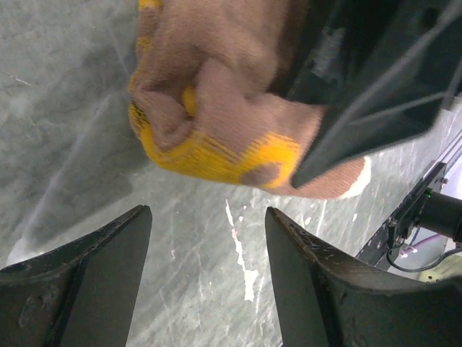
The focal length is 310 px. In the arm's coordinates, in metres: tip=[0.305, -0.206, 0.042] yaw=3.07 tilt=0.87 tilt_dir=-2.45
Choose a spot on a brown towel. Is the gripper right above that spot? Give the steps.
Brown towel: at (223, 133)
Where the gripper would land: (165, 189)
Offset right in the image ≈ -0.007 m (measured in the arm's xy plane; from this camera angle, the point appears right of the landing spot)
Offset up in the image ≈ 0.042 m
Image right, in the arm's axes = (cos(yaw), sin(yaw)) = (cos(3.07), sin(3.07)) = (-0.997, 0.072)
Image up, in the arm's axes = (-sin(yaw), cos(yaw)) = (-0.072, -0.997)
Move = offset right * image right + offset up * image up = -0.007 * (-0.997, 0.072) + 0.042 * (-0.072, -0.997) = (0.004, -0.042) m
Goal = tip + move = (0.305, -0.206) + (0.004, -0.042) = (0.309, -0.248) m
Length of the move = sqrt(0.004^2 + (-0.042)^2) = 0.042 m
Lined up (within 0.02 m)? 0.042 >= 0.02, so no
